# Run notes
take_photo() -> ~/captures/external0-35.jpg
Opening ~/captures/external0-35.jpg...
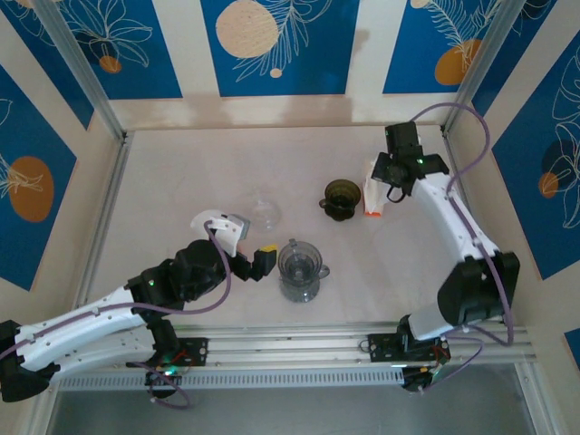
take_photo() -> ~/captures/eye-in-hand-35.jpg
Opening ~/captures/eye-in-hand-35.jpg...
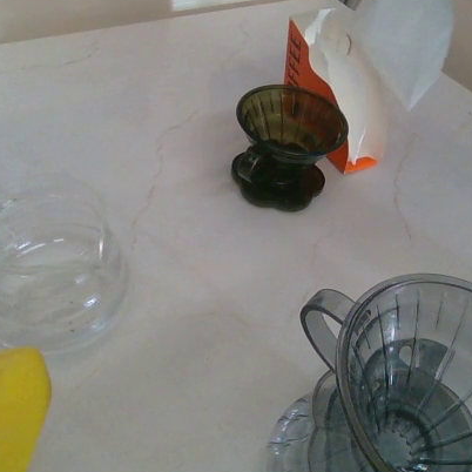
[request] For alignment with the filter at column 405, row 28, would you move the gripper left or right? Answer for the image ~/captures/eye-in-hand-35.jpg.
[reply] Right
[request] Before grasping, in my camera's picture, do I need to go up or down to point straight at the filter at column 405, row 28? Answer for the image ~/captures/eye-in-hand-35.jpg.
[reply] Up
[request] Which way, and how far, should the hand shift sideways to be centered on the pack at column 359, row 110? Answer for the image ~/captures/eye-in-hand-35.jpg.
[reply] Right 89 millimeters
